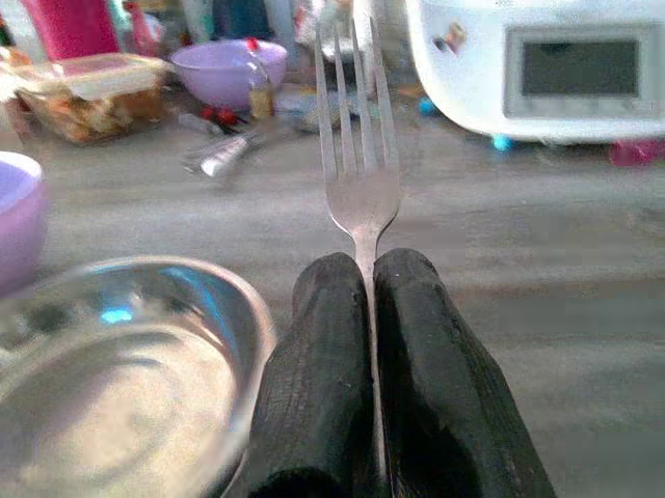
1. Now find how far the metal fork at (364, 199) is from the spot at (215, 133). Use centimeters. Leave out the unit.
36.3
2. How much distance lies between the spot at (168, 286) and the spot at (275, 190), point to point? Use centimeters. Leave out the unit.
15.2
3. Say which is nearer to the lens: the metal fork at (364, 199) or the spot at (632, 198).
metal fork at (364, 199)
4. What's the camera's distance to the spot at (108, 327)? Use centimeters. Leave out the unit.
18.7
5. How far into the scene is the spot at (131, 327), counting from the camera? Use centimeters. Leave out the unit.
18.6
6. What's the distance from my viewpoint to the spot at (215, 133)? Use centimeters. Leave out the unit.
44.3
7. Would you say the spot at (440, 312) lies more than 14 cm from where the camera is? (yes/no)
no
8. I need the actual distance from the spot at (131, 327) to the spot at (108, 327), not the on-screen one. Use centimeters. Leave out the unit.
1.1
